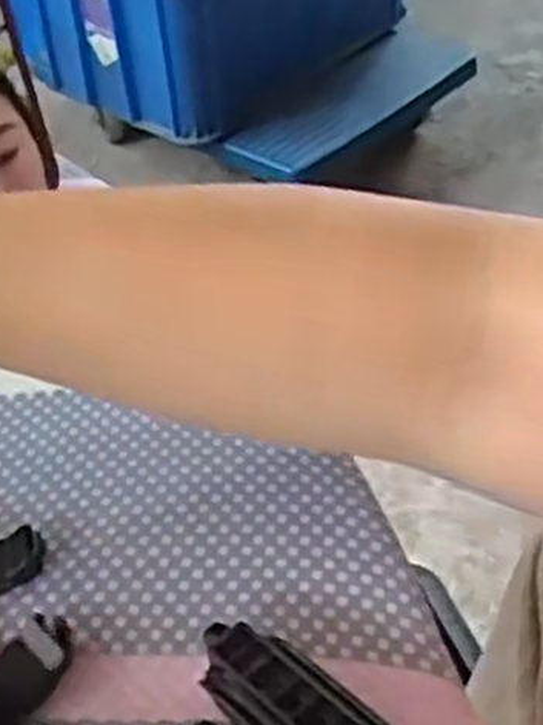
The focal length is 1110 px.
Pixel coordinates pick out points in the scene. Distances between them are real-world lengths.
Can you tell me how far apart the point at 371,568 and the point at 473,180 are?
173.8 centimetres

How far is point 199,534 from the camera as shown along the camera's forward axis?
335 mm

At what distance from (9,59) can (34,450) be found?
0.558 ft

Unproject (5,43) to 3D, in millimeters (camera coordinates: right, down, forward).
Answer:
(-107, -128, 432)

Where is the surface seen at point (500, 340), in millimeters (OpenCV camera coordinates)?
(60, -6, 299)

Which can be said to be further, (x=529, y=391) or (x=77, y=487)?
(x=77, y=487)

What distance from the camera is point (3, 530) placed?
0.339 meters

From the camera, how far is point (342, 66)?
1.954m

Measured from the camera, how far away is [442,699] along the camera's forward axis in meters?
0.297

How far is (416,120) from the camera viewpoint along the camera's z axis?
207.0cm

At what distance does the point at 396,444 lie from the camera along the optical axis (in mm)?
323

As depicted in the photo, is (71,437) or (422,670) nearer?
(422,670)

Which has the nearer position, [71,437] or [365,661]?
[365,661]

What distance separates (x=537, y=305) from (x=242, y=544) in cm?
10.9

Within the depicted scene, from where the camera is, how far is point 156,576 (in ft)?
1.066

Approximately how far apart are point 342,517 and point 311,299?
71 millimetres

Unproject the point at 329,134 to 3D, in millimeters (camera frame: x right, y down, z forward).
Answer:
(102, -398, 1927)

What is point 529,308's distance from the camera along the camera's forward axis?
0.296 metres

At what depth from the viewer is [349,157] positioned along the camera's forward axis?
6.705ft

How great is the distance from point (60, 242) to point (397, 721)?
0.152 metres

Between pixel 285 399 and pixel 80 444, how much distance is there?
0.082 meters
